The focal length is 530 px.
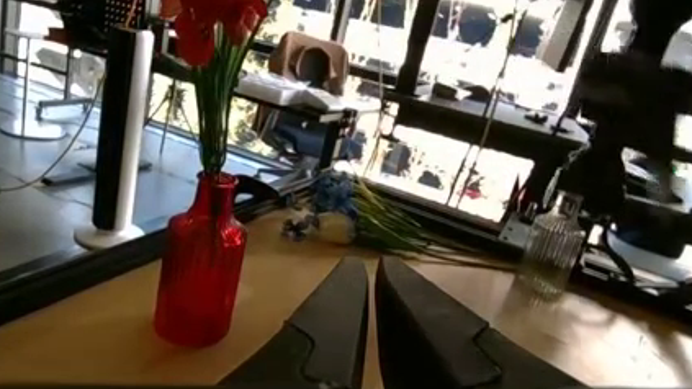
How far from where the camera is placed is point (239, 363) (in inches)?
15.33

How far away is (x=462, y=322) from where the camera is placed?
0.244 feet

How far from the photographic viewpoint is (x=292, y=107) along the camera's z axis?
2.238 meters

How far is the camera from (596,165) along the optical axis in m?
0.682

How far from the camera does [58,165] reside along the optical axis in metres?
3.147

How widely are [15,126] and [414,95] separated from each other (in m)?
3.478

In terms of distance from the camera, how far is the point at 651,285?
0.727 metres

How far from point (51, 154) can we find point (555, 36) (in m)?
3.176

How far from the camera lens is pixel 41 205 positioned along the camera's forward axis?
2631 mm

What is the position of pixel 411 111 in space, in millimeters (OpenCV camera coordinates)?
(144, -184, 1188)

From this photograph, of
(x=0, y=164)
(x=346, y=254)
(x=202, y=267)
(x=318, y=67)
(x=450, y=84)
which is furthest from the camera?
(x=318, y=67)

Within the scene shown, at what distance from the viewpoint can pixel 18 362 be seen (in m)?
0.331

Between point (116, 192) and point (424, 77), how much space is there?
1649 mm

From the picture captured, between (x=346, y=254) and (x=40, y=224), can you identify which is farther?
(x=40, y=224)

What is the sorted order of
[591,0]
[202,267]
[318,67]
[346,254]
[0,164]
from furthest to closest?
1. [318,67]
2. [0,164]
3. [591,0]
4. [346,254]
5. [202,267]

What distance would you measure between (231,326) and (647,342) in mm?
472

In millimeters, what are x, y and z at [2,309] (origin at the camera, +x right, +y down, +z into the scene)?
(-238, 80, 355)

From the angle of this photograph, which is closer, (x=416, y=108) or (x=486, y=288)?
(x=486, y=288)

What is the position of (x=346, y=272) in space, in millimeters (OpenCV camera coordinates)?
(0, 14, 93)

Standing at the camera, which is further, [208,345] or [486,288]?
[486,288]

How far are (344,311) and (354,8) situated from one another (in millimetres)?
3886

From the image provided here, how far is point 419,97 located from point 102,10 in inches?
71.89

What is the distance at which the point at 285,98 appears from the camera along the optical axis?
2220mm
